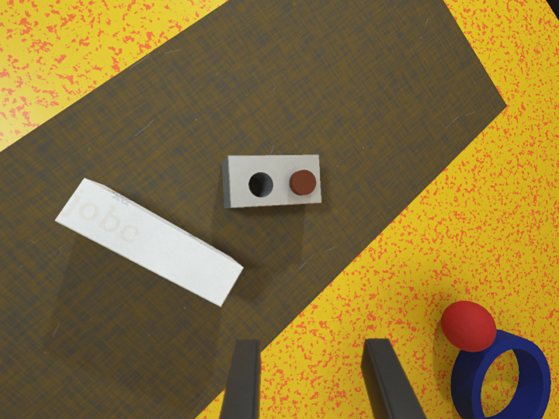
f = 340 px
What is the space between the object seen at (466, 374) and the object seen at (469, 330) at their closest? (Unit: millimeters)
11mm.
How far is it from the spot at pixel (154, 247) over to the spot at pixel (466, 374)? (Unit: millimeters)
295mm.
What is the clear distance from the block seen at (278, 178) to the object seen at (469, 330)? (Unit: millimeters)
159mm.
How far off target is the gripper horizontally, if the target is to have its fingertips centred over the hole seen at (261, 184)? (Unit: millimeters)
60mm.
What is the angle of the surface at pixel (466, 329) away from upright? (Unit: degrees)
42 deg.
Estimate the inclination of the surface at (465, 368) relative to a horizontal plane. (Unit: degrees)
90 deg.
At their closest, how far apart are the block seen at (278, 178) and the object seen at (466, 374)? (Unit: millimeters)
211mm.
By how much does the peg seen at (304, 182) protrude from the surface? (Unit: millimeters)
8mm.
